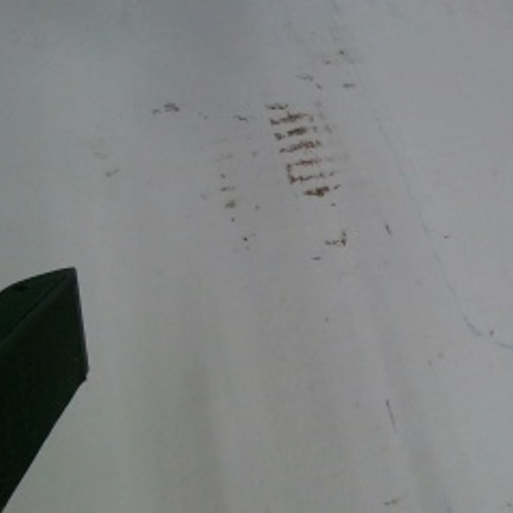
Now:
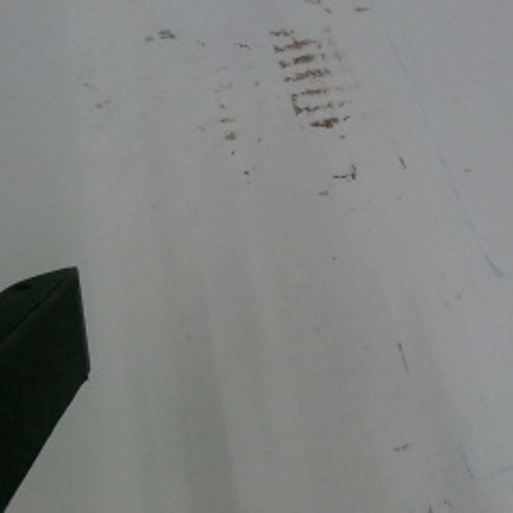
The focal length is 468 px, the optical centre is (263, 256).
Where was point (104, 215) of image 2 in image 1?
[112, 279]
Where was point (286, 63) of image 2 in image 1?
[281, 135]
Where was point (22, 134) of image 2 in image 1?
[36, 200]
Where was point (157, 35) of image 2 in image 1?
[163, 108]
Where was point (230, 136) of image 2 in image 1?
[230, 204]
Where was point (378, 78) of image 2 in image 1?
[365, 149]
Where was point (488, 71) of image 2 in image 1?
[463, 144]
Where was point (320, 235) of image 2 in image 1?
[314, 297]
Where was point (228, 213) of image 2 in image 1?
[228, 277]
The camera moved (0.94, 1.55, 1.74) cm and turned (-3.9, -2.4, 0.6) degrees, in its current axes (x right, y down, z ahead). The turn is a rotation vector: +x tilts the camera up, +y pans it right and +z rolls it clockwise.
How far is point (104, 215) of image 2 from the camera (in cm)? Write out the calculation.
Match in image 1: (112, 279)
Lens distortion: small
Without the rotation = (112, 279) rotated by (3.9, 2.4, -0.6) degrees = (134, 248)
Disparity in y = 248 - 215 = 33 px
Pixels from centre = 248 - 256 = -8 px
Depth = (focal length * move down - pixels from centre * move ahead) / disparity = (468 * 1.55 - (-8) * 1.74) / 33 = (725.4 - (-13.92)) / 33 = 739.32 / 33 = 22.4 cm
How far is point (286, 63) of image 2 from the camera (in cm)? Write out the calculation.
Match in image 1: (281, 135)
Lens distortion: small
Without the rotation = (281, 135) rotated by (3.9, 2.4, -0.6) degrees = (300, 100)
Disparity in y = 100 - 63 = 37 px
Pixels from centre = 100 - 256 = -156 px
Depth = (focal length * move down - pixels from centre * move ahead) / disparity = (468 * 1.55 - (-156) * 1.74) / 37 = (725.4 - (-271.44)) / 37 = 996.84 / 37 = 26.9 cm
